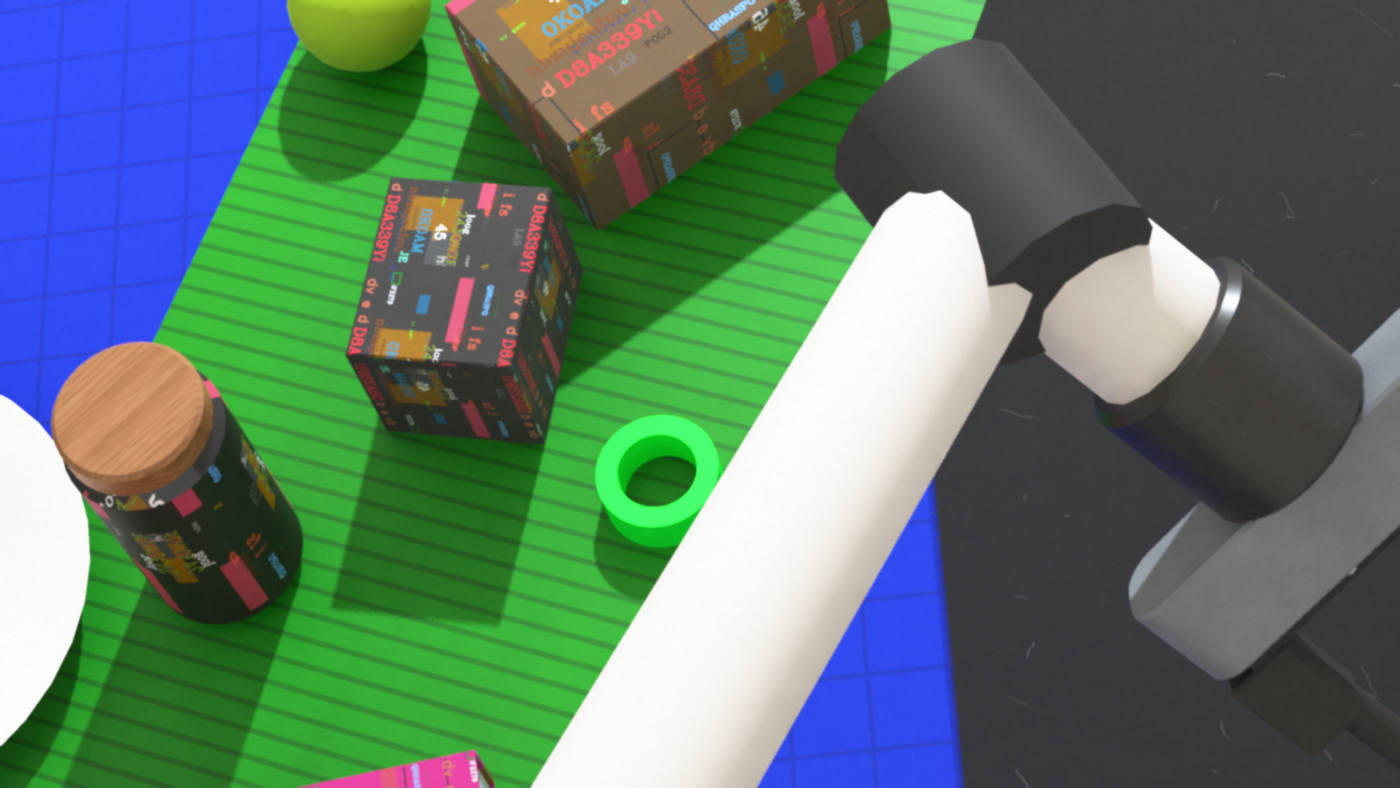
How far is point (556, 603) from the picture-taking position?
1.171 m

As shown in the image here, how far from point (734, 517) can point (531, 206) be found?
0.388 metres

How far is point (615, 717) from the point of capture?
2.560 feet

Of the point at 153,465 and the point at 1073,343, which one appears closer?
the point at 1073,343

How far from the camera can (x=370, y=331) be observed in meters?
1.164

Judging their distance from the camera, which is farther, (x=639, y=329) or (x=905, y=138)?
(x=639, y=329)

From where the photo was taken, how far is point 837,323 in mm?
853

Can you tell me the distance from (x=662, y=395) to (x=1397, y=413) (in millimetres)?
373

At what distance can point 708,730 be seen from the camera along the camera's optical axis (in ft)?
2.555

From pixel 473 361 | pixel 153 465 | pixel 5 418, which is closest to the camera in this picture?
pixel 153 465

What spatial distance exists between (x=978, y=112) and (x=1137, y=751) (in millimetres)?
1197

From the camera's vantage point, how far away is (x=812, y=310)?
1214mm

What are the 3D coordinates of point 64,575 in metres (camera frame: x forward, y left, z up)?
(1.192, 0.254, -0.072)

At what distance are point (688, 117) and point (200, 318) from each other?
224 mm

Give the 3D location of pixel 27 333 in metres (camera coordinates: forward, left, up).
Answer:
(1.271, 0.286, 0.026)

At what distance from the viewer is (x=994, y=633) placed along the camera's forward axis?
2.068m

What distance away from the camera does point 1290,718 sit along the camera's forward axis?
3.179ft
